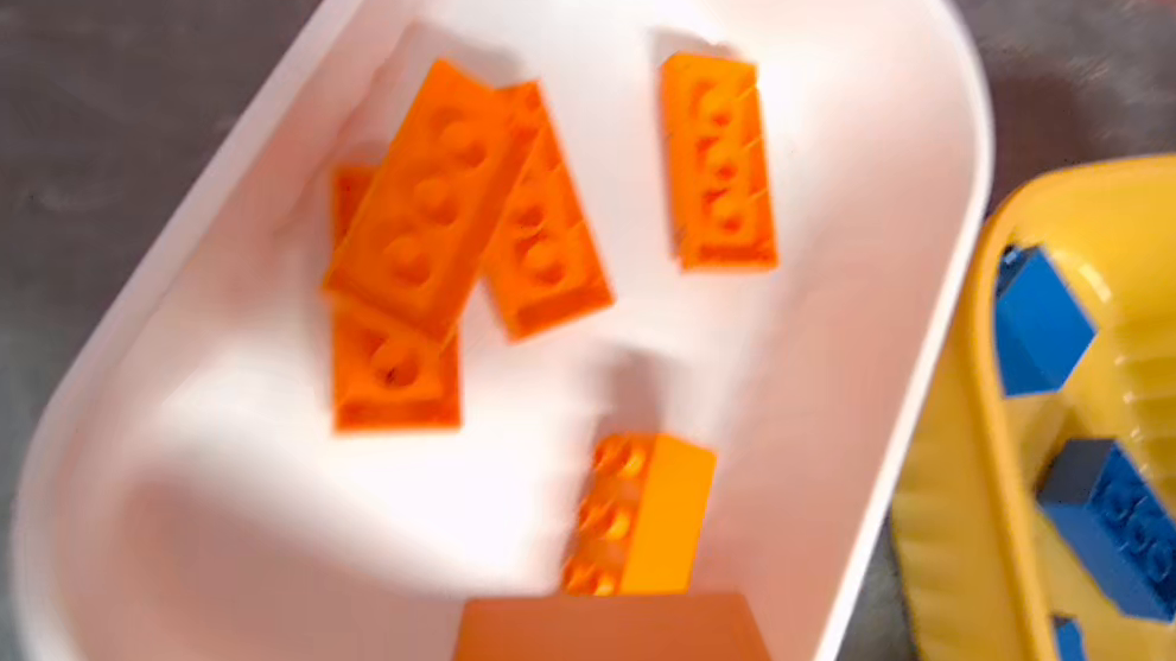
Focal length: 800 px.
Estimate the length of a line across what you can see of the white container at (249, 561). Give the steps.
Physical size ≈ 16.3 cm
Edges: (226, 142), (859, 575)
Size in pixels = √((859 − 226)² + (575 − 142)²) = 767 px
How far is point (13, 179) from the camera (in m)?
0.188
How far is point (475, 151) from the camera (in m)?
0.203
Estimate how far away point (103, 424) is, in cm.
13.9
